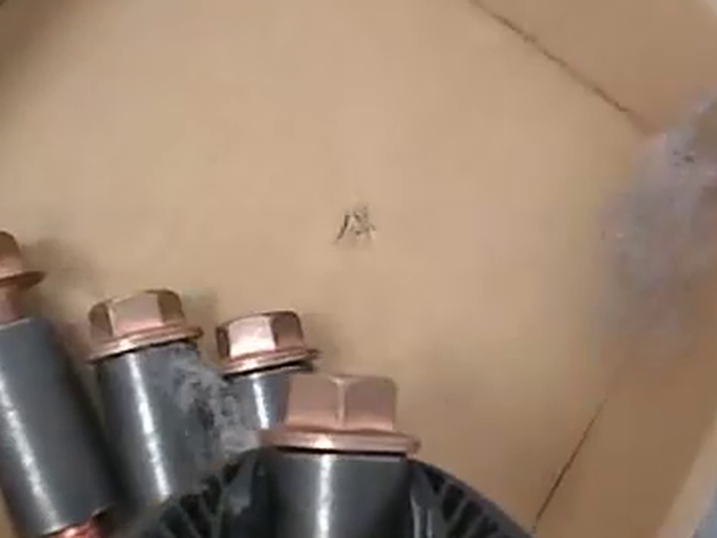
(1) Estimate depth: the spot at <688, 80>. Give it in m. Leave out the unit.
Solution: 0.173
(2) i need the depth for the spot at <26, 96>
Give it in m. Leave out the unit.
Solution: 0.171
(3) i need the depth for the spot at <192, 409>
Give it in m. Leave out the unit.
Solution: 0.149
